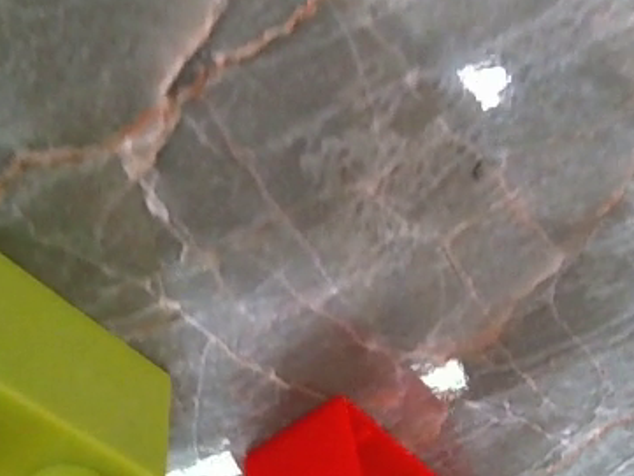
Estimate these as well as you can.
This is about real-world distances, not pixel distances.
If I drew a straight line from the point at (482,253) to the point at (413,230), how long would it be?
10 mm
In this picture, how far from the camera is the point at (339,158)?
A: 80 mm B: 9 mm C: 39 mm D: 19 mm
A
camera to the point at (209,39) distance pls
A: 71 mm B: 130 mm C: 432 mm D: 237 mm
A
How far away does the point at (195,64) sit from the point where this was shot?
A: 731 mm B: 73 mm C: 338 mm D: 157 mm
B
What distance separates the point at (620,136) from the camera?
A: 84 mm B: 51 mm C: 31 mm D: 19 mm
A
